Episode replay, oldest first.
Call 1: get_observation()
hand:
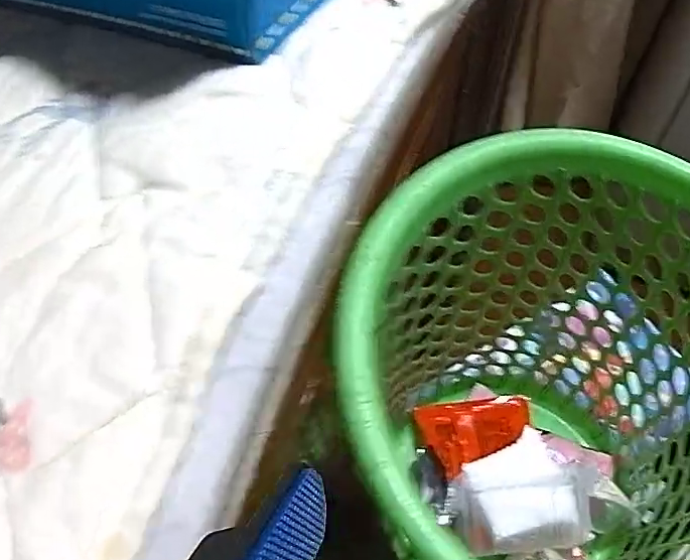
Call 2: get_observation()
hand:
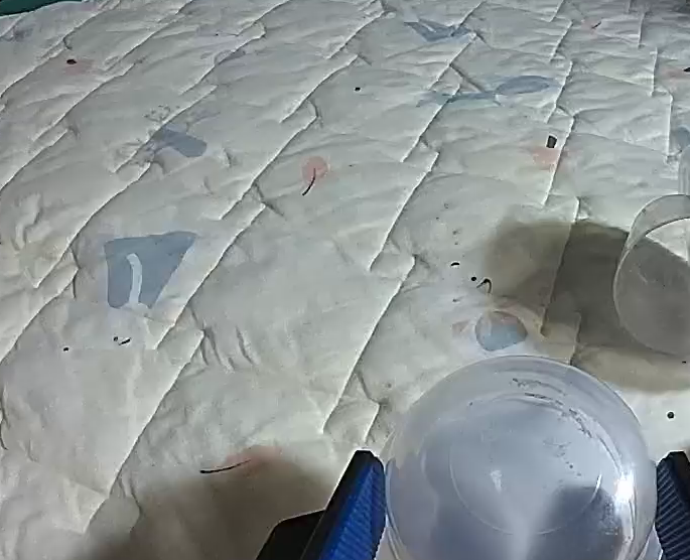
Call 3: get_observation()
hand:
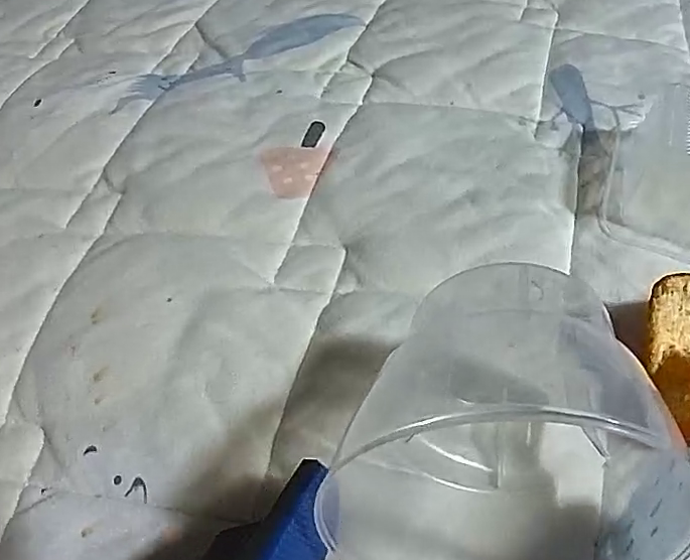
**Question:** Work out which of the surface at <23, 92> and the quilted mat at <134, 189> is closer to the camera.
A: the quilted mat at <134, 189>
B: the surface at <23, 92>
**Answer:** A

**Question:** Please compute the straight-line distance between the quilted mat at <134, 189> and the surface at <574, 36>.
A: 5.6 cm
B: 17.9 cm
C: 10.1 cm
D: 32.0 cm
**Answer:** B

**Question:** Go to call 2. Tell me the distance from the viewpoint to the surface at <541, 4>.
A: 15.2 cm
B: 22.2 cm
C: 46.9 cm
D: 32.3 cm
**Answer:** C

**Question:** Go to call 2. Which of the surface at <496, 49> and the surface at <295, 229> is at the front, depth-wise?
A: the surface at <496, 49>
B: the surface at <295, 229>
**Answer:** B

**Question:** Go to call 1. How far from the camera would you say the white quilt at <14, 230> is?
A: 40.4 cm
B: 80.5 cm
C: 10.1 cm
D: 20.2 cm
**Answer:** D

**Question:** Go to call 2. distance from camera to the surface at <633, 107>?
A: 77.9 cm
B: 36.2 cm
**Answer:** B

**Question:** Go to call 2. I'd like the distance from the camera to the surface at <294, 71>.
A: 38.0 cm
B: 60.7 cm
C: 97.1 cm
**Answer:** A

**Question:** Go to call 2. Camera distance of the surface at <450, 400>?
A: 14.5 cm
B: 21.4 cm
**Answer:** A

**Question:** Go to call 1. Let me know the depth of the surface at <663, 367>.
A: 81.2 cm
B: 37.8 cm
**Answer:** B

